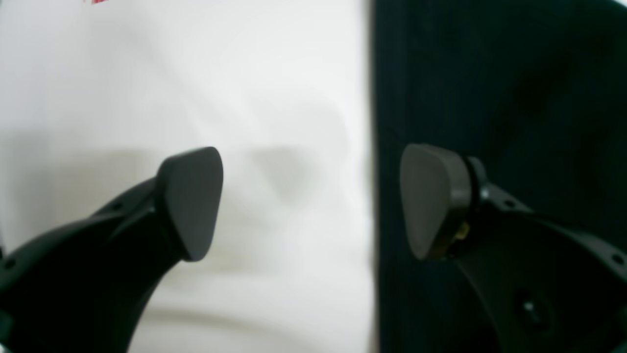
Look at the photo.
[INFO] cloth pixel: (x=490, y=73)
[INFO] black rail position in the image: Not in view
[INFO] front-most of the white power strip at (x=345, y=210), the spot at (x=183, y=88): Not found
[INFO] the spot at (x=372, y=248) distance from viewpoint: 18 centimeters
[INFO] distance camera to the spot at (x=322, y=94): 18 centimeters
